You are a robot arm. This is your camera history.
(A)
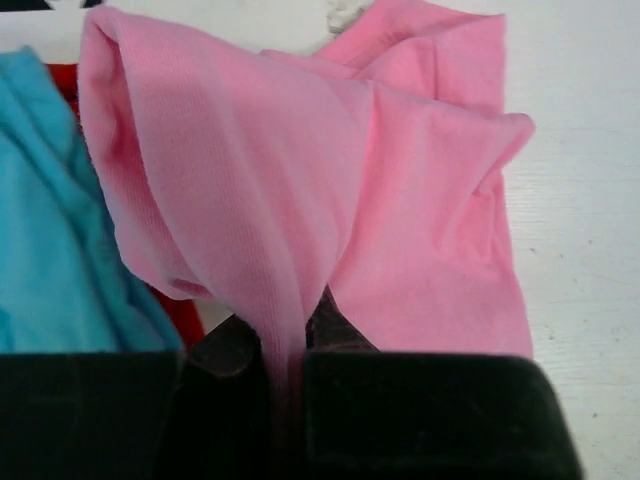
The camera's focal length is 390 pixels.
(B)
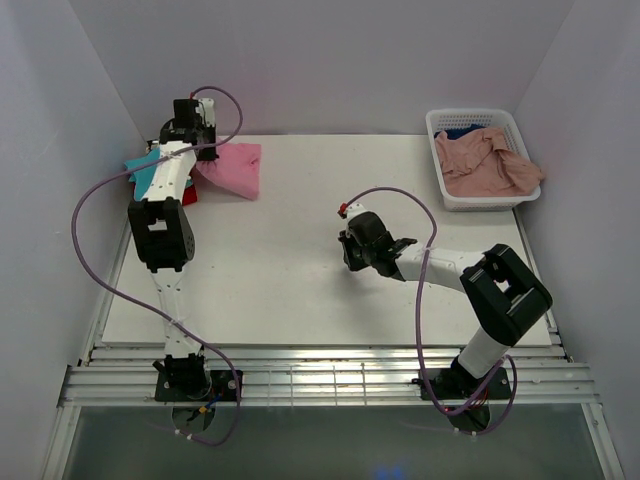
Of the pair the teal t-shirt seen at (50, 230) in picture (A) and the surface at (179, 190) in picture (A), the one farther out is the teal t-shirt seen at (50, 230) in picture (A).
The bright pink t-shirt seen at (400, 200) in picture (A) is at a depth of 20.8 centimetres.
